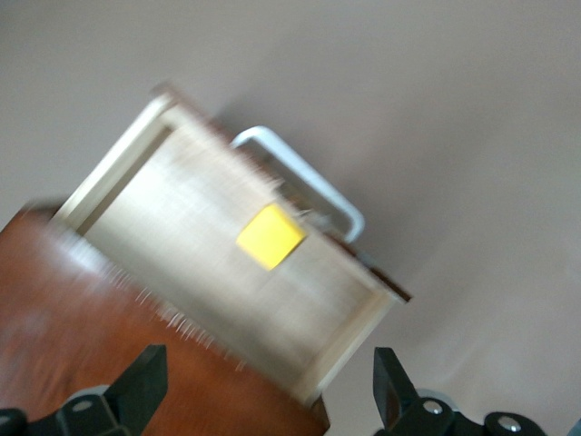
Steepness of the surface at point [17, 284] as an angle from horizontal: 0°
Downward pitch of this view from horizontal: 81°
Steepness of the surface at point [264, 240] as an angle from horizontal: 22°
